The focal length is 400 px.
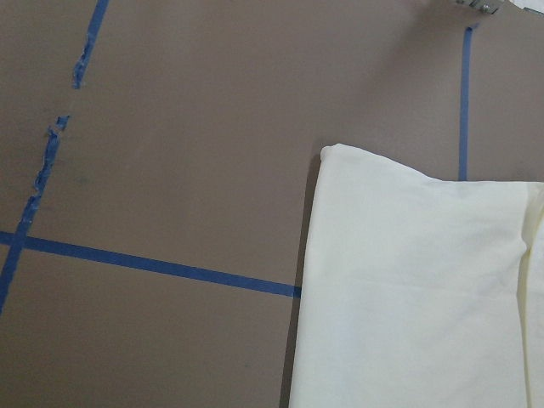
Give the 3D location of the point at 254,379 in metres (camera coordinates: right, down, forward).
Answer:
(-0.015, 0.144, 0.328)

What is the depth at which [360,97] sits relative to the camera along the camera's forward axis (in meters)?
0.42

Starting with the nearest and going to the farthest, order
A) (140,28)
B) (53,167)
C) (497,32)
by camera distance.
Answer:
(53,167) < (140,28) < (497,32)

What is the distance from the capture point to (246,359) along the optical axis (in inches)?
13.03

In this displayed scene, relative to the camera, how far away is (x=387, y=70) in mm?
436

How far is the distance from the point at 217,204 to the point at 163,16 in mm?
200

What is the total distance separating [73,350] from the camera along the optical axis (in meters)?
0.31

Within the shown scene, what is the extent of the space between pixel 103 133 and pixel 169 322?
0.18m

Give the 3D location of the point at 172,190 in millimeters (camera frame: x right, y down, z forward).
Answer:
(-89, -14, 354)

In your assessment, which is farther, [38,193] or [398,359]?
[398,359]

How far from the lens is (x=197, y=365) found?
0.32m

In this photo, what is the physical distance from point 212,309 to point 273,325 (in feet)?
0.18

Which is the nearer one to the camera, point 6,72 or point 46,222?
point 46,222

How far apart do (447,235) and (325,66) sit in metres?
0.22

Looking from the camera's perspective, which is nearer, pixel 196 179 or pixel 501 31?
pixel 196 179

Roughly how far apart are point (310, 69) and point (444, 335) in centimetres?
29.5

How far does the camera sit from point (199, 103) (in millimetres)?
380

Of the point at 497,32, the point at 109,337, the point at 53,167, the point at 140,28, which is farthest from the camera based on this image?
the point at 497,32

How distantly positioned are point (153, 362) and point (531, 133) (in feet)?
1.54

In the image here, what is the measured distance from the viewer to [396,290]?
372 mm

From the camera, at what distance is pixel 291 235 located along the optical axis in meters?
0.37

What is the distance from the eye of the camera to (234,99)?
1.276 feet

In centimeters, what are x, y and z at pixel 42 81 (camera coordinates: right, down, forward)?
(-20.6, -11.3, 35.5)
